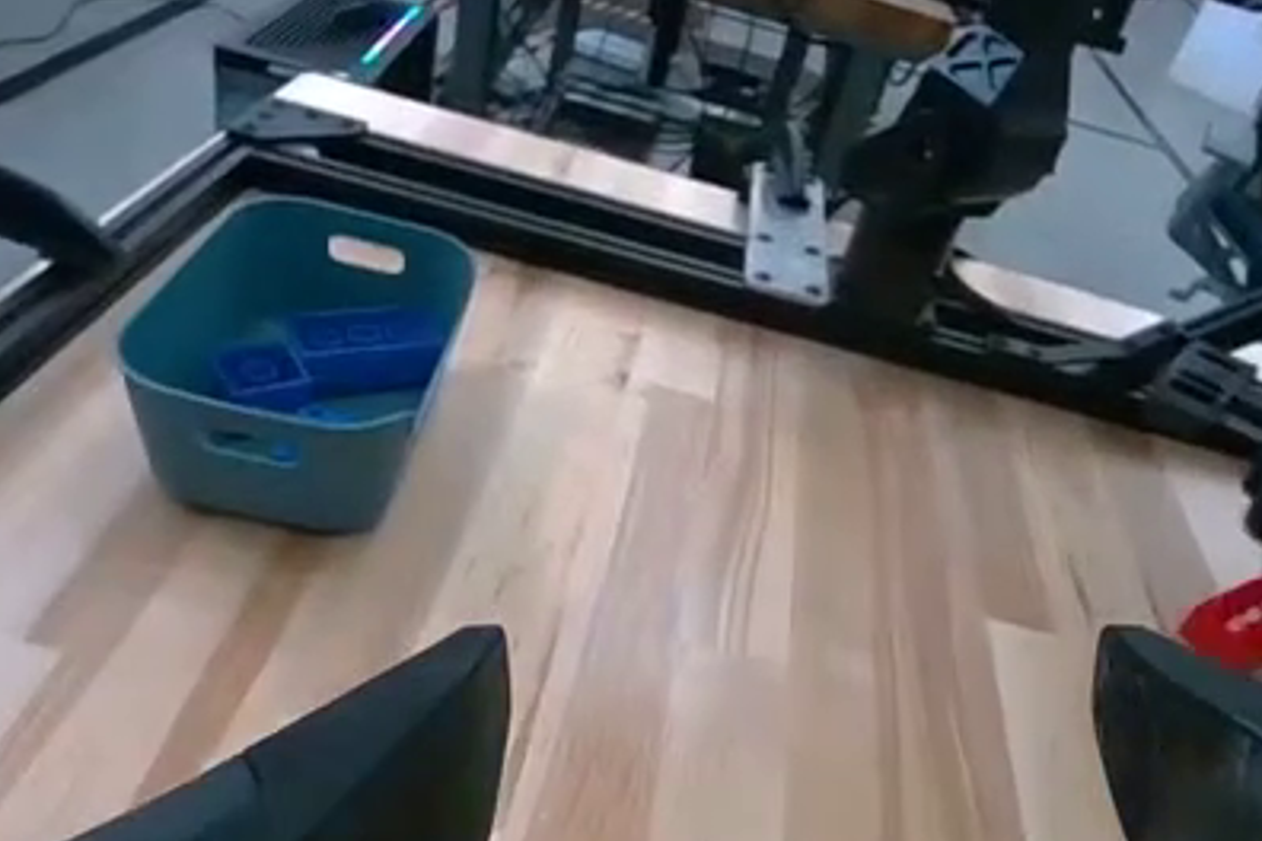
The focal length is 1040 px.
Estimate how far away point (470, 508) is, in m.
0.417
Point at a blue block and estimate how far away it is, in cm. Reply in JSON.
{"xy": [368, 348], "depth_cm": 43.5}
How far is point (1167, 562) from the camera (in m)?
0.520
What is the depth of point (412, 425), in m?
0.368
